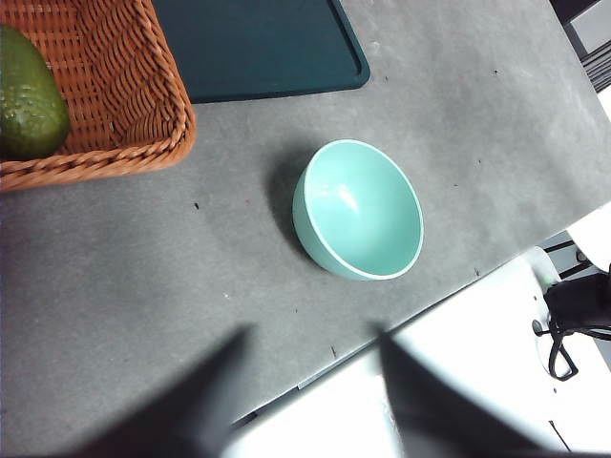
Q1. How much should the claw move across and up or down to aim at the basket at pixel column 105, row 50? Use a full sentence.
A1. For a straight-on approach to the basket at pixel column 105, row 50, shift the end effector 14.6 centimeters to the left and 8.2 centimeters up.

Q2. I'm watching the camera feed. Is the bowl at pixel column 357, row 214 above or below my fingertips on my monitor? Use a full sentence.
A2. In the picture, the bowl at pixel column 357, row 214 is above the fingertips.

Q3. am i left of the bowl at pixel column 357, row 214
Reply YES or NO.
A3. YES

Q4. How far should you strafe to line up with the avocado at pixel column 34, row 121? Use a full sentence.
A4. The lateral move that lines the hand up with the avocado at pixel column 34, row 121 is 15.0 centimeters to the left.

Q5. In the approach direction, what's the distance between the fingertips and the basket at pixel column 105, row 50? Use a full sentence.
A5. The gripper's remaining advance to be level with the basket at pixel column 105, row 50 is 22.4 centimeters.

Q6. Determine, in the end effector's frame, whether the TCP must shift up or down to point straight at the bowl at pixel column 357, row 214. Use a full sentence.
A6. In the tool frame, pointing straight at the bowl at pixel column 357, row 214 requires the gripper to move down.

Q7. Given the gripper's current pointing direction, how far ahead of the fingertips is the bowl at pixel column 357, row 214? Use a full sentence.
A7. Along the tool axis, the bowl at pixel column 357, row 214 sits beyond the tool tip by 28.4 centimeters.

